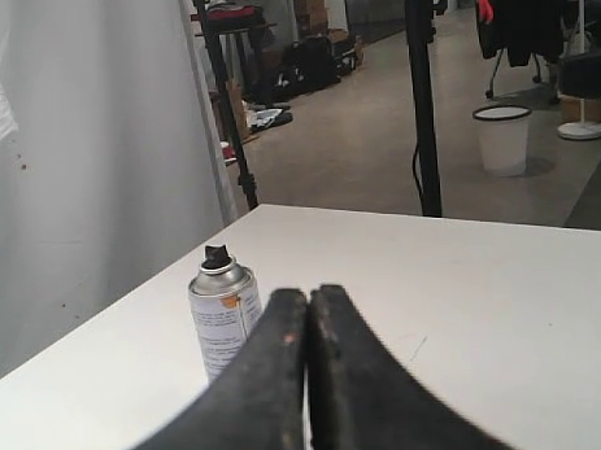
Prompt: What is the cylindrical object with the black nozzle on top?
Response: A spray can

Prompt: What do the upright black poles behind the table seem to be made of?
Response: Metal, by the look of them

Prompt: Out of the surface at (599, 374) and the surface at (266, 178), which one is the farther away? Reply in plain English.
Response: Between the surface at (599, 374) and the surface at (266, 178), the more distant from the lens is the surface at (266, 178).

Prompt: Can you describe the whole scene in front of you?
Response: A white table fills most of the foreground, with a spray can standing on its left side and my dark gripper fingers reaching in from the bottom. A pale curtain or panel hangs on the left, and black upright poles stand beyond the table. Behind them is a grey floor with a white bin, bags and other clutter.

